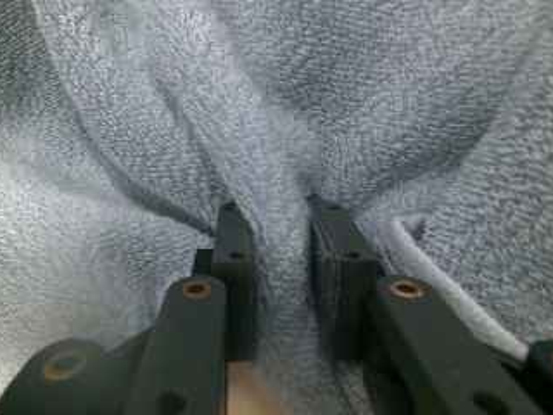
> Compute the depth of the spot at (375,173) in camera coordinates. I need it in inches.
It's about 4.9 in away.
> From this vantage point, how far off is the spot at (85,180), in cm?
It's roughly 13.7 cm from the lens.
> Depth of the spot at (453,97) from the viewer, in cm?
11.1 cm, roughly.
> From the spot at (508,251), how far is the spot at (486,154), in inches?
Roughly 1.0 in.
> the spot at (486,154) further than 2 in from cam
yes
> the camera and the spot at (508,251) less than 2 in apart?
no
